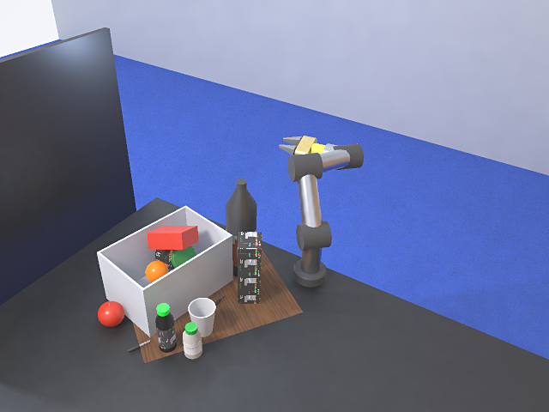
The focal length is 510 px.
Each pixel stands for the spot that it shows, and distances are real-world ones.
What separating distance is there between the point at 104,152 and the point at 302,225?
0.759 metres

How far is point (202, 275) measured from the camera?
54.44 inches

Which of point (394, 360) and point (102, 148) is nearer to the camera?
point (394, 360)

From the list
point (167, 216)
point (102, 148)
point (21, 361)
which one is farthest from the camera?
point (102, 148)

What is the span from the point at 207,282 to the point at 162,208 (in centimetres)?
47.6

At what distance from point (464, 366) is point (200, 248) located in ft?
2.647

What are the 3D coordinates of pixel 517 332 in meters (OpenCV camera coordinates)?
(1.237, 0.643, 2.582)

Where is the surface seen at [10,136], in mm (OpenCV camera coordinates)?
(-726, -190, 1397)

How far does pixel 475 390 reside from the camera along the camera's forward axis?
1.230 meters

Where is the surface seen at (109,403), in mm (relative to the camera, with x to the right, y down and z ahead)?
(-379, 454, 1165)

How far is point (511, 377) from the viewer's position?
4.156ft

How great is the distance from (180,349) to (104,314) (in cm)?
21.9

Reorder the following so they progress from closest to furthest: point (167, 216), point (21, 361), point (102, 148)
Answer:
1. point (21, 361)
2. point (167, 216)
3. point (102, 148)

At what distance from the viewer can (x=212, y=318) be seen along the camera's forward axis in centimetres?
130.3

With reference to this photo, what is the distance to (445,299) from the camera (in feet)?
9.042

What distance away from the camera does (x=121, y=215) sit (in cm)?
190.6

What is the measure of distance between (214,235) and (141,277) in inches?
10.01

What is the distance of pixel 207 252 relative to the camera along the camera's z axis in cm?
135.8

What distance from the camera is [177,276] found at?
4.287 feet

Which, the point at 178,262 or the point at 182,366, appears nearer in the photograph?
the point at 182,366

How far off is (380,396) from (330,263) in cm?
175.2

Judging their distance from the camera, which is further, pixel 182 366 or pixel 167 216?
pixel 167 216

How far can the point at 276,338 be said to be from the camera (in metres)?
1.338
